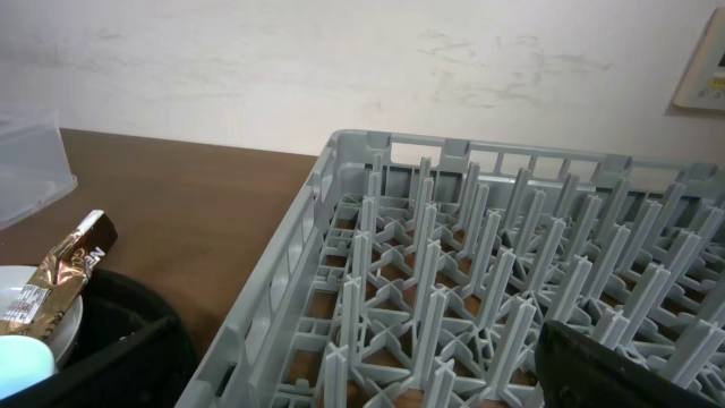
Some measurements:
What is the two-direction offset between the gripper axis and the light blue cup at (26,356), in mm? left by 169 mm, down by 77 mm
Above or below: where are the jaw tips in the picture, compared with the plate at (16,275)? below
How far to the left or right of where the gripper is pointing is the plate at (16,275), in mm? left by 300 mm
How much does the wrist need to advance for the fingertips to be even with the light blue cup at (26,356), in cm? 6 cm
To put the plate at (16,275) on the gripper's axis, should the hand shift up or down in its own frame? down
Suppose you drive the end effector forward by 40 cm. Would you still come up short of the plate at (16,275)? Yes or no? no
